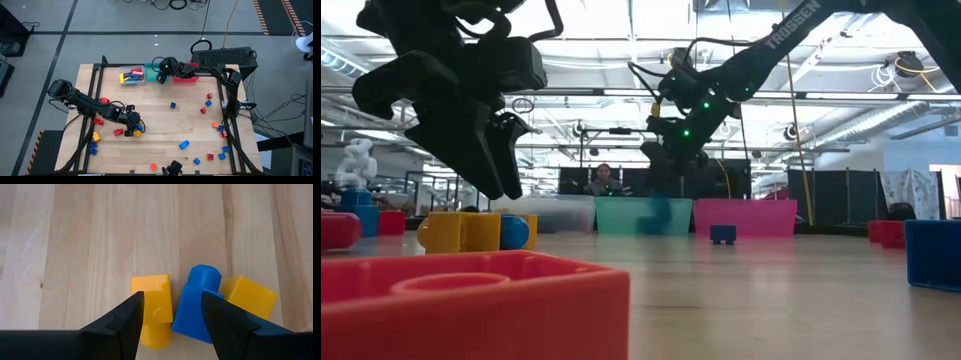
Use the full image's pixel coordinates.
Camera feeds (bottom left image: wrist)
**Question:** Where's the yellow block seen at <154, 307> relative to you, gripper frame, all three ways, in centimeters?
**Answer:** 1.3 cm to the left, then 1.0 cm down, then 0.8 cm forward

